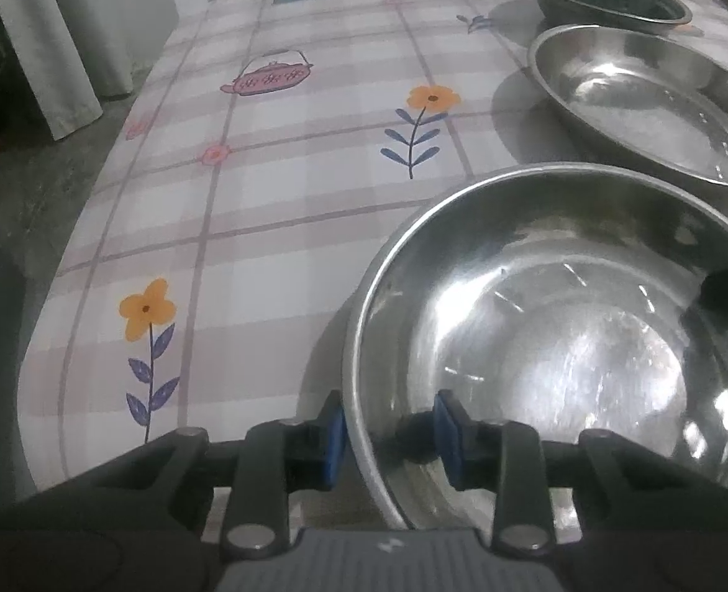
range to the point at (139, 286)	22.7 centimetres
the point at (610, 449) observed depth	8.1 centimetres
the point at (213, 405) compared to the point at (522, 446), nearer	The point at (522, 446)
range to the point at (2, 404)	44.4 centimetres
the point at (553, 59) z distance from camera	27.9 centimetres
